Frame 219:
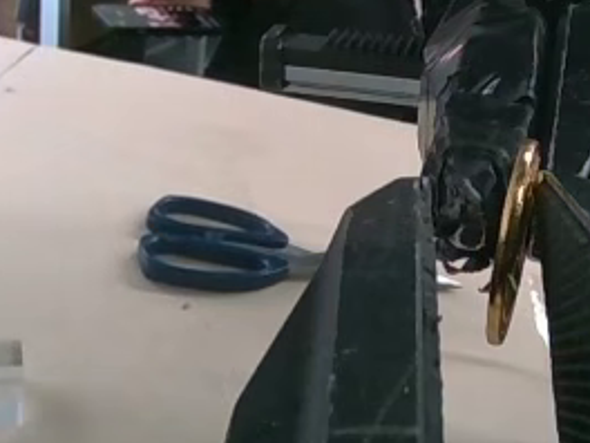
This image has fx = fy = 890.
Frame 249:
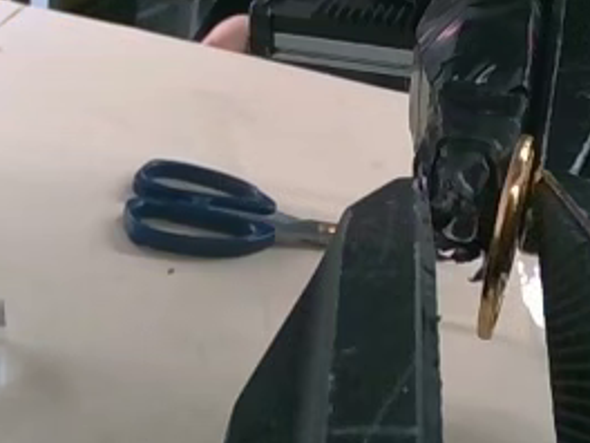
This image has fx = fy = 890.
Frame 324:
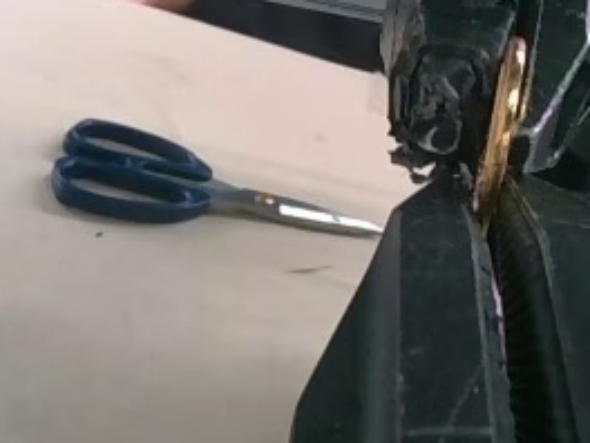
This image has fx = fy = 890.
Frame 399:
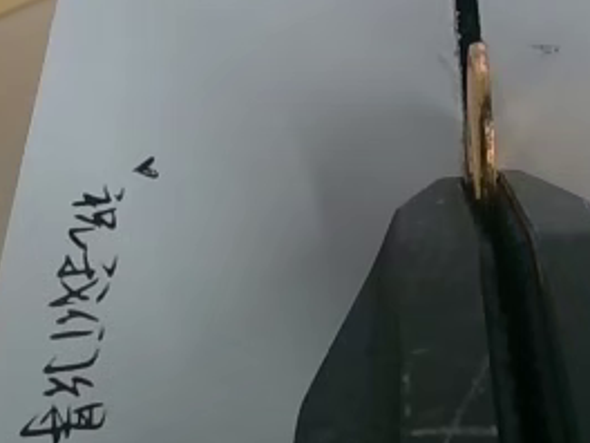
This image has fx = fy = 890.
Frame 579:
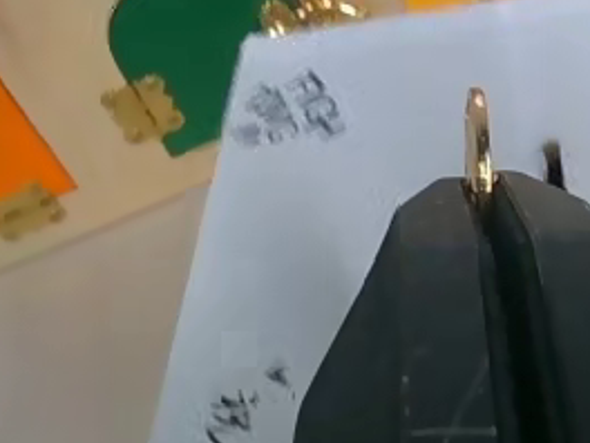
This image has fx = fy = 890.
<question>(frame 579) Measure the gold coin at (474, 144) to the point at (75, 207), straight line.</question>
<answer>approximately 259 millimeters</answer>
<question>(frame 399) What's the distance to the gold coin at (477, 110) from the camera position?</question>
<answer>approximately 104 millimeters</answer>
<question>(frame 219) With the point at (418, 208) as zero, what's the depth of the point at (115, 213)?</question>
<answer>approximately 399 millimeters</answer>
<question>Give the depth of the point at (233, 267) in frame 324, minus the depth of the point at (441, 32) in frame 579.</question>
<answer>251 millimeters</answer>
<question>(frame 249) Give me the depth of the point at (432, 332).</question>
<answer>approximately 69 millimeters</answer>
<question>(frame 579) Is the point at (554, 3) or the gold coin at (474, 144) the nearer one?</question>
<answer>the gold coin at (474, 144)</answer>
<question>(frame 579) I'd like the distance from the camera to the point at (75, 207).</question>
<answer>approximately 351 millimeters</answer>
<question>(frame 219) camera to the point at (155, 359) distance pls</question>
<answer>approximately 385 millimeters</answer>
